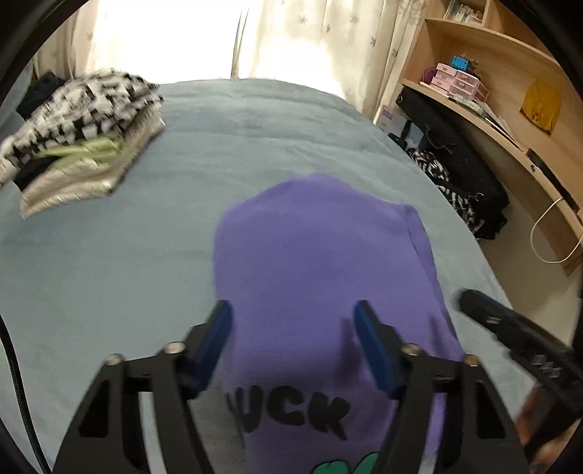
sensor-to-point 459,128 distance (centimetres): 74.6
camera proximity the blue-grey bed at 109,277 vs point 391,98: blue-grey bed at 109,277
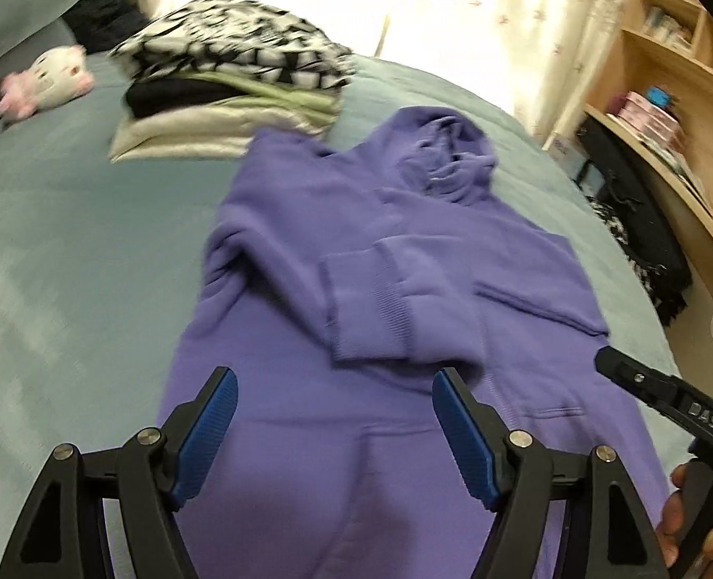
sensor-to-folded sleeve at 369,306 distance (centimetres): 22.3
camera proximity the purple hoodie at 385,406 vs point 533,141: purple hoodie at 385,406
